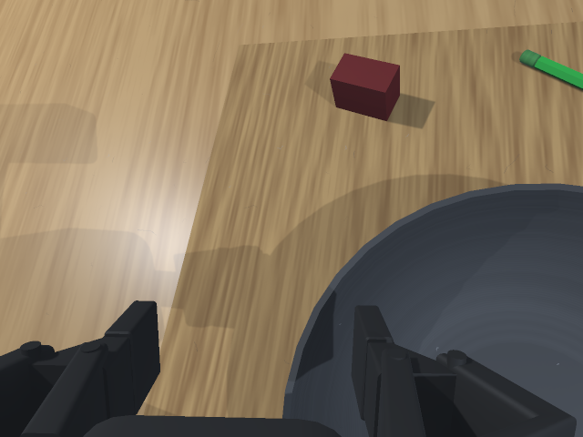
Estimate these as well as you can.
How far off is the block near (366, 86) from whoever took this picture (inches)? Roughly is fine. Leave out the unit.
10
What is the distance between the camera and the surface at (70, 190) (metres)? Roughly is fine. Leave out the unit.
0.30
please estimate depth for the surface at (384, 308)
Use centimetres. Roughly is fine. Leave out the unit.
20
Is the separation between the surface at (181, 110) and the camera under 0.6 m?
Yep.
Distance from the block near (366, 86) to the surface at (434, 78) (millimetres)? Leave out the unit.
55
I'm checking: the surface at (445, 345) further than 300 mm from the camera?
Nope.
